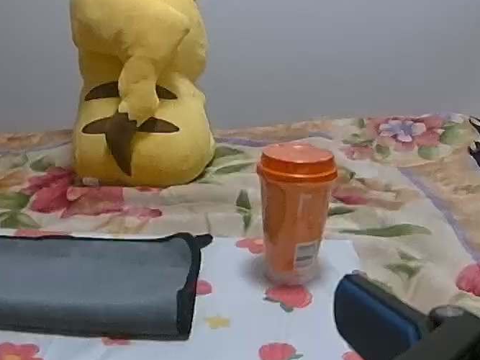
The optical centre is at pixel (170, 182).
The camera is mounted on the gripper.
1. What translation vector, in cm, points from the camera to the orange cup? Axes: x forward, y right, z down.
(49.8, 12.7, 1.8)
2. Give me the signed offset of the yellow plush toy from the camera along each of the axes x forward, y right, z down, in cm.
(80.4, -4.1, -20.0)
